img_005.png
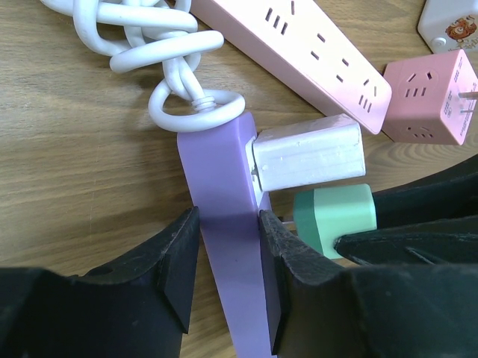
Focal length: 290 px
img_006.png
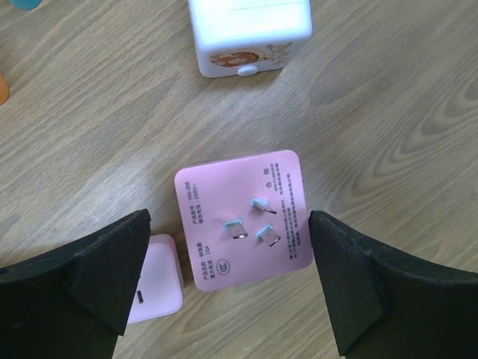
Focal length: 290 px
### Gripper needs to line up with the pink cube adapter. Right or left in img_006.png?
left

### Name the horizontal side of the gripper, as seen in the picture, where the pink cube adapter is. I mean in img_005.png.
right

